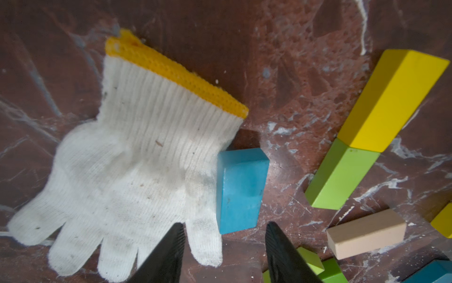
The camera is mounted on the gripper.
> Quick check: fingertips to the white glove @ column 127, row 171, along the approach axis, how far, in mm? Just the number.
18
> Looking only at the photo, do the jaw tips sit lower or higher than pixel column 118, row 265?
higher
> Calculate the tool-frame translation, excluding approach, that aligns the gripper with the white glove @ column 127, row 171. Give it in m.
left 0.061, then up 0.027
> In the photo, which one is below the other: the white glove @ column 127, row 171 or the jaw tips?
the jaw tips
